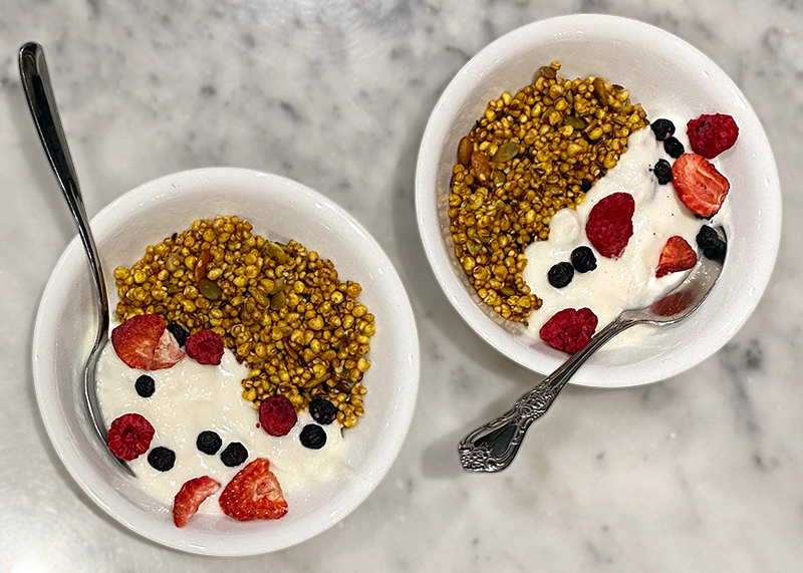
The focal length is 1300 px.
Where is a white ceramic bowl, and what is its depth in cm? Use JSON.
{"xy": [274, 223], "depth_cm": 52.2}
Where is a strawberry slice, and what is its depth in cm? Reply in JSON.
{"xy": [146, 343], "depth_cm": 50.4}
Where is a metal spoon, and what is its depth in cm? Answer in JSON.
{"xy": [73, 199], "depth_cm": 48.6}
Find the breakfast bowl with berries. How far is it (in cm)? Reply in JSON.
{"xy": [229, 361], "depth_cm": 51.9}
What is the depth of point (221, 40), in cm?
55.8
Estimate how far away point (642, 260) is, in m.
0.54
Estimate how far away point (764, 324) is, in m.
0.57
